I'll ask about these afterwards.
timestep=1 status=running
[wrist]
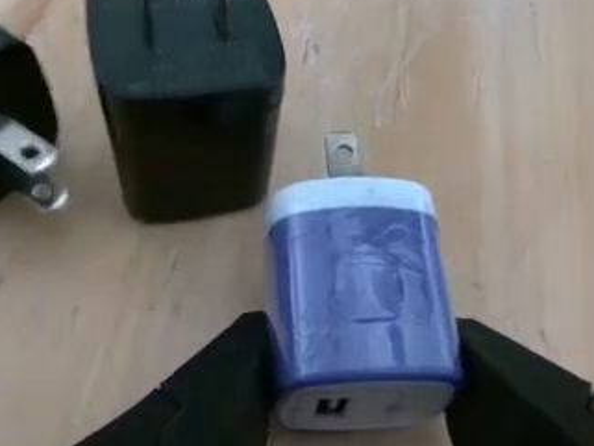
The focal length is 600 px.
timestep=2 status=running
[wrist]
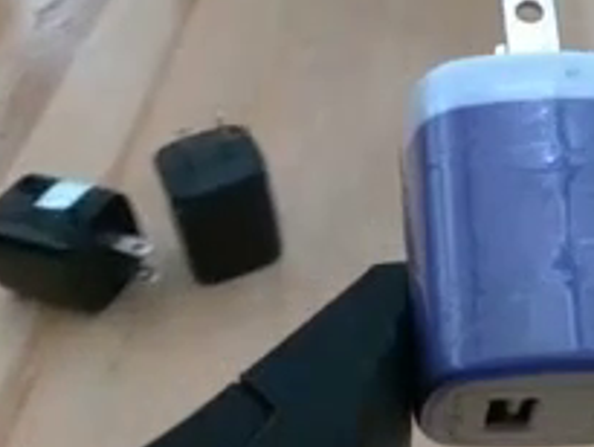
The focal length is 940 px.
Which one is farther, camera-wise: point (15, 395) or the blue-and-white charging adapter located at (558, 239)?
point (15, 395)
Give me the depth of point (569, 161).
9.1 centimetres
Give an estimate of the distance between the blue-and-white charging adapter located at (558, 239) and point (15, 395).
24.1 centimetres
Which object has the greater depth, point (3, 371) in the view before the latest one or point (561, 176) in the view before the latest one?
point (561, 176) in the view before the latest one
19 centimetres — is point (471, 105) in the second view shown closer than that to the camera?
yes
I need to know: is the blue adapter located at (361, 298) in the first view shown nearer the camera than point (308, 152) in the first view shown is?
yes
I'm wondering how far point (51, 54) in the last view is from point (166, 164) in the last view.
17.4 centimetres
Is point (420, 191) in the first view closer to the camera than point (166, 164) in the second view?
yes
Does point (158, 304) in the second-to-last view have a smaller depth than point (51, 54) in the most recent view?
yes
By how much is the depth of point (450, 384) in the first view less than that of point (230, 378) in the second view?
20.1 centimetres
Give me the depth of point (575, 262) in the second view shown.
8.6 centimetres
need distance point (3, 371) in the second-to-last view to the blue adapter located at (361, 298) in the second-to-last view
6.6 centimetres
